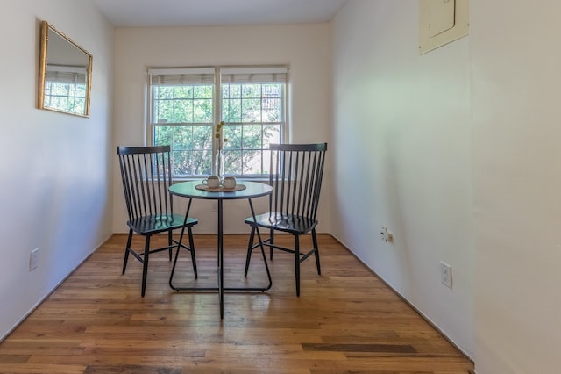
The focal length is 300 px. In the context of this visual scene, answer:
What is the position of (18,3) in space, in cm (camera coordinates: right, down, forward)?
(-149, -105, 172)

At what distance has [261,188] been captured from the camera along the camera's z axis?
2.20 meters

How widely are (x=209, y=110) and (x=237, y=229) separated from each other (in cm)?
145

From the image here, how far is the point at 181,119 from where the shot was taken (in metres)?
3.57

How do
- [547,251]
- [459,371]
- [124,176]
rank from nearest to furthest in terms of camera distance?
[547,251], [459,371], [124,176]

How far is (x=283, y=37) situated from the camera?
3445 mm

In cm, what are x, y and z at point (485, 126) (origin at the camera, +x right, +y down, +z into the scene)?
(78, -23, 115)

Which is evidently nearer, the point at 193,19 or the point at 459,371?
the point at 459,371

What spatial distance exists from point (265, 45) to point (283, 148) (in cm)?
161

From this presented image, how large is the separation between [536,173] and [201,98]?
329 cm

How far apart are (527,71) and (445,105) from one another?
586mm

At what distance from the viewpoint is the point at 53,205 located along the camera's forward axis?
84.4 inches

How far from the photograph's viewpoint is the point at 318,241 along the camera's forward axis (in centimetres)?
330

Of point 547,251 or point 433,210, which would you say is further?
point 433,210

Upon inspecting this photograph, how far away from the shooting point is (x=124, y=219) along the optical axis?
3.45 metres

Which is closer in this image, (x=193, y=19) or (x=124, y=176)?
(x=124, y=176)

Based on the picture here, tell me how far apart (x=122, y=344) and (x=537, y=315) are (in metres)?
1.76

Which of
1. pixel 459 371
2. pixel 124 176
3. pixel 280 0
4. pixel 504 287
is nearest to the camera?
pixel 504 287

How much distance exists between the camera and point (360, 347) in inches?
59.9

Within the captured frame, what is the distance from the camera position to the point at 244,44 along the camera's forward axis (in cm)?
345

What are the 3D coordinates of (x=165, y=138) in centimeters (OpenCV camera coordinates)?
(-137, -58, 357)

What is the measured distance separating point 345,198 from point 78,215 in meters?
2.43

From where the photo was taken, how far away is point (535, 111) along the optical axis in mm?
935
